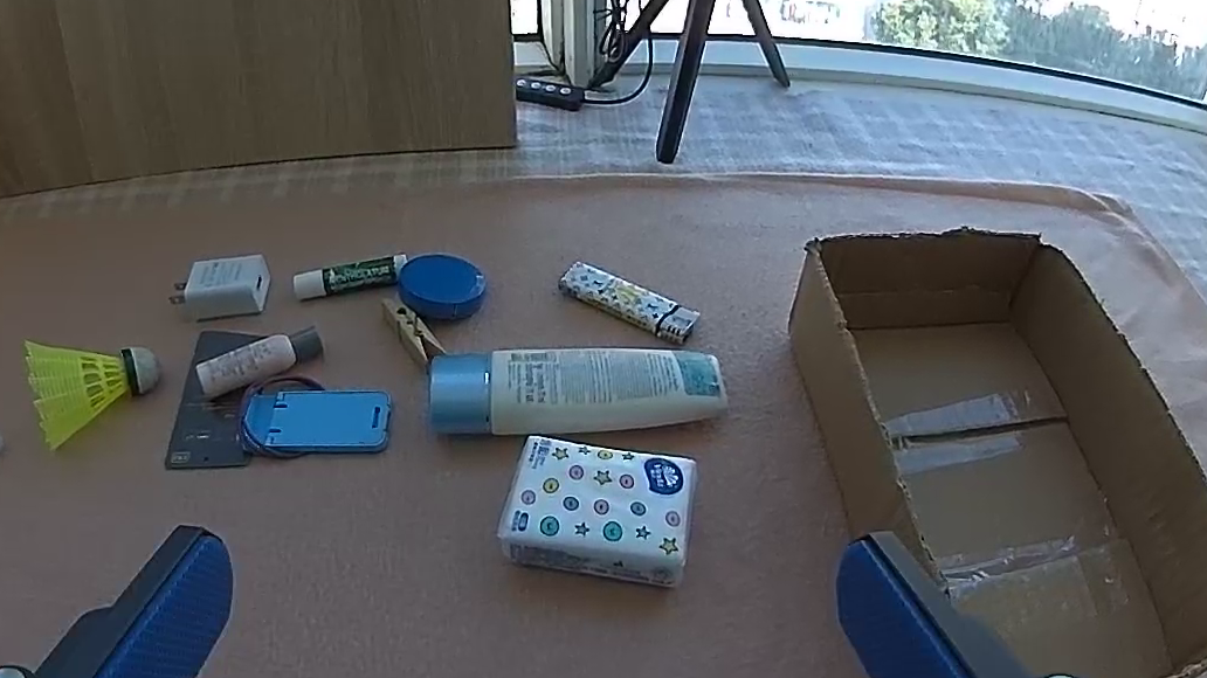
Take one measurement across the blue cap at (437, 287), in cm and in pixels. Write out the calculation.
Physical size ≈ 5.0 cm
Endpoints: (398, 287), (485, 287)
Apparent size = 485 − 398 = 87 px
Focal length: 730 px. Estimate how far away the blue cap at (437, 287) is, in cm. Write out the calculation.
Depth = focal length × physical size / apparent size = 730 × 5.0 / 87 = 42.0 cm
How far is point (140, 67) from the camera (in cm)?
50.7
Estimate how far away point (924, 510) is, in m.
0.30
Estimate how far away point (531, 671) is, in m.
0.27
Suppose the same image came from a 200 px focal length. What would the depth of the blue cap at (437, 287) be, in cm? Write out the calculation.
Depth = focal length × physical size / apparent size = 200 × 5.0 / 87 = 11.5 cm
